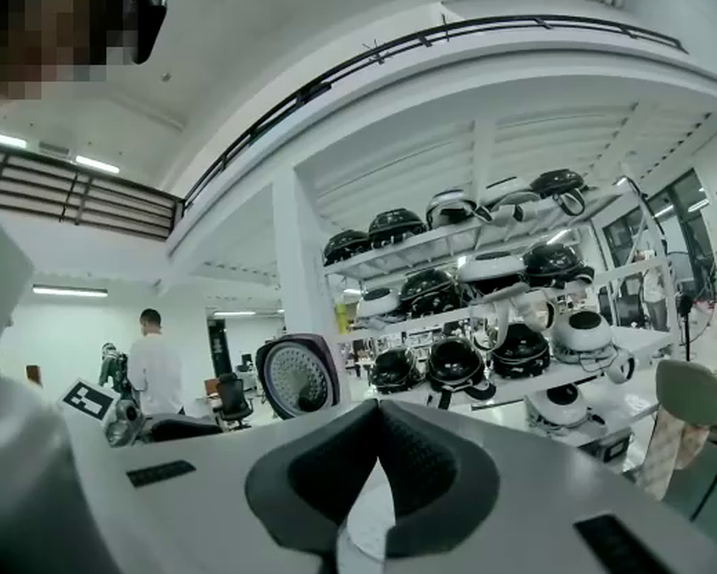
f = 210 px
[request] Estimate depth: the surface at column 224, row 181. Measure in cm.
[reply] around 170 cm
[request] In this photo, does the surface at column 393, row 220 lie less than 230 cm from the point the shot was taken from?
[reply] yes
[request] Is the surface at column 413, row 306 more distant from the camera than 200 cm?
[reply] no
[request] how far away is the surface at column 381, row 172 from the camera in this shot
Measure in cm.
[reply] around 199 cm
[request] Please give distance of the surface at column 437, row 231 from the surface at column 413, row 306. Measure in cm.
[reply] around 41 cm
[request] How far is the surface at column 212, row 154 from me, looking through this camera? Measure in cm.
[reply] around 338 cm
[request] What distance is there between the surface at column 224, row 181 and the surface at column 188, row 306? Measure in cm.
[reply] around 336 cm
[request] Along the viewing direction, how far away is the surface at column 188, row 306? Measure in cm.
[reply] around 376 cm
